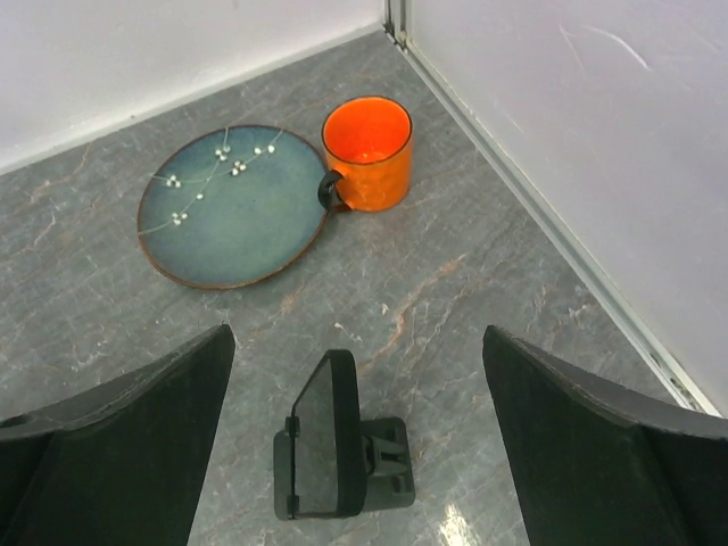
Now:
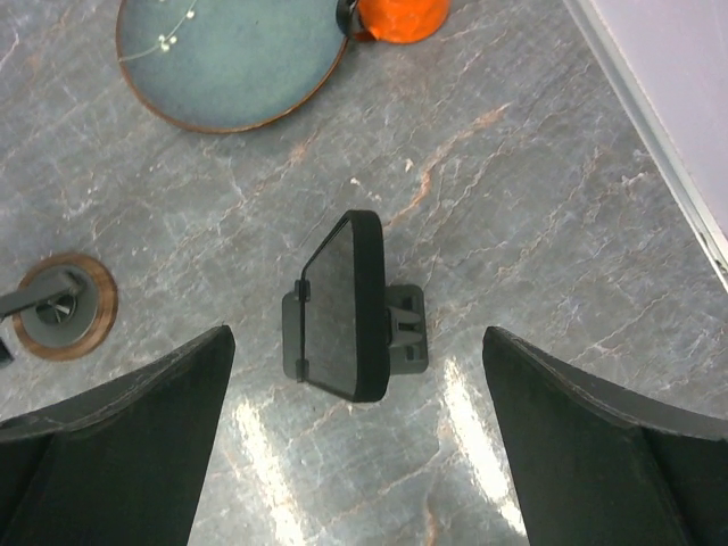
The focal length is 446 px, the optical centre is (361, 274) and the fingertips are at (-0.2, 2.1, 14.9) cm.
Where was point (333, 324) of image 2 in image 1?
[323, 462]
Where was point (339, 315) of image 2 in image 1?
[328, 452]
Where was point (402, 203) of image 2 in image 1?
[381, 342]
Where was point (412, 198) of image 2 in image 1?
[389, 337]
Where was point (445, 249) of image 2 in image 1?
[422, 382]
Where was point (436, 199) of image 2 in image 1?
[411, 337]
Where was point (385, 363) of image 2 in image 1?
[361, 473]
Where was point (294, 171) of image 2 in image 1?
[284, 318]
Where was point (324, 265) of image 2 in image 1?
[313, 404]
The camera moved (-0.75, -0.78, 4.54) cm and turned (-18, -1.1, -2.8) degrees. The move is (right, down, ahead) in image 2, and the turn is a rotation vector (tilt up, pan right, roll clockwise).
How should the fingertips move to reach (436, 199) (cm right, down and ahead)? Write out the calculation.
In image 1: (411, 337)
Lens distortion: small
With the camera's turn undone = (411, 337) rotated by (18, 1.1, 2.8) degrees = (420, 198)
Disparity in x = 420 - 436 = -16 px
Pixels from centre = 420 - 361 = 59 px
Depth = (focal length * move right - pixels from centre * move ahead) / disparity = (446 * (-0.75) - 59 * 4.54) / (-16) = (-334.5 - 267.86) / (-16) = -602.36 / (-16) = 37.6 cm
Right of the camera = (x - centre x) * depth / focal length = (436 - 361) * 37.6 / 446 = 6.3 cm
Down from the camera = (y - centre y) * depth / focal length = (199 - 274) * 37.6 / 446 = -6.3 cm
Offset = (right, down, depth) - fingertips = (6.3, -6.3, 37.6) - (-0.2, 2.1, 14.9) = (6.5, -8.4, 22.7) cm
Would closing now pinch that exact spot? no
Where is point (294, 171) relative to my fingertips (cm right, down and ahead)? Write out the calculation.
In image 1: (284, 318)
Lens distortion: small
With the camera's turn undone = (284, 318) rotated by (18, 1.1, 2.8) degrees = (293, 173)
Disparity in y = 173 - 171 = 2 px, too small to triangulate
Depth: about 38.5 cm
Right of the camera = (x - centre x) * depth / focal length = (294 - 361) * 38.5 / 446 = -5.8 cm
Down from the camera = (y - centre y) * depth / focal length = (171 - 274) * 38.5 / 446 = -8.9 cm
Offset = (right, down, depth) - fingertips = (-5.8, -8.9, 38.5) - (-0.2, 2.1, 14.9) = (-5.6, -11.0, 23.6) cm
Would closing now pinch that exact spot? no
